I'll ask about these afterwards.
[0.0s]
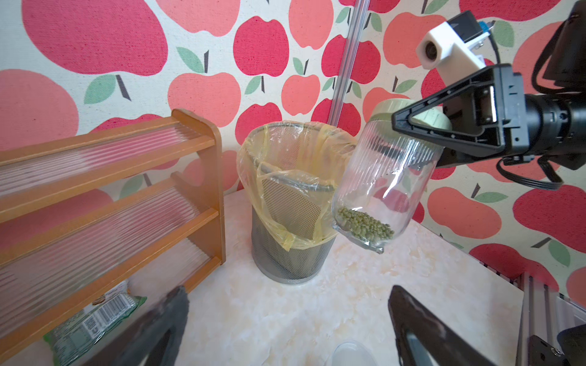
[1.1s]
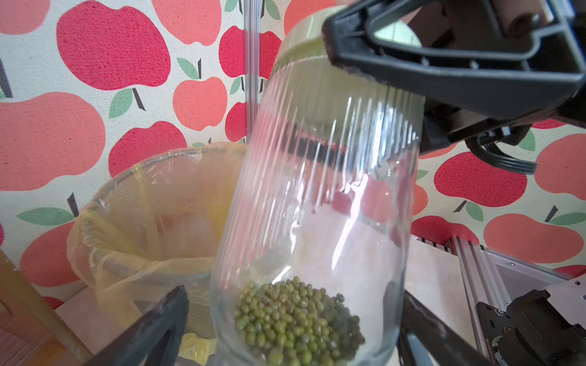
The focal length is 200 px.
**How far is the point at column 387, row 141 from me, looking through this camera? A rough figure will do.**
~8 cm

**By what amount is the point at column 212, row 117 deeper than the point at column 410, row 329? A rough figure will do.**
~55 cm

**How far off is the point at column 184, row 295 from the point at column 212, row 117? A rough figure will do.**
~61 cm

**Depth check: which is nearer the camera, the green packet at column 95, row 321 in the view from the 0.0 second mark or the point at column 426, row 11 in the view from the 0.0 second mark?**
The green packet at column 95, row 321 in the view from the 0.0 second mark

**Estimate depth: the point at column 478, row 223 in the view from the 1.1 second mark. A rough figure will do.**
~59 cm

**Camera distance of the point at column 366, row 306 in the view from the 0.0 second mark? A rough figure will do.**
~44 cm

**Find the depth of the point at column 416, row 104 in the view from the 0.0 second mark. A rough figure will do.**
~17 cm

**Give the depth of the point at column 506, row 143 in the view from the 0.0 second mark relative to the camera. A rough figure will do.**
~14 cm

